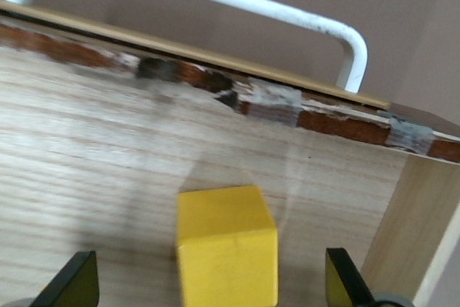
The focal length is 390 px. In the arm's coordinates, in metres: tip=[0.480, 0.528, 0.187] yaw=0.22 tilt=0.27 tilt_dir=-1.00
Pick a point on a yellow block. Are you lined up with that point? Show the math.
Yellow block: at (228, 236)
Where the gripper would land: (207, 175)
Gap right in the picture ≈ 0.008 m
Gap up in the picture ≈ -0.007 m
Picture right, in the arm's axes = (cos(yaw), sin(yaw)) = (cos(0.22), sin(0.22)) = (0.976, 0.218)
Picture up, in the arm's axes = (-sin(yaw), cos(yaw)) = (-0.218, 0.976)
Move = gap right · picture right + gap up · picture up = 0.008 · (0.976, 0.218) + (-0.007) · (-0.218, 0.976) = (0.009, -0.005) m
New position = tip + move = (0.480, 0.528) + (0.009, -0.005) = (0.489, 0.523) m
Length of the move = √(0.009² + (-0.005)²) = 0.010 m
Lined up (within 0.02 m)? 0.010 < 0.02, so yes
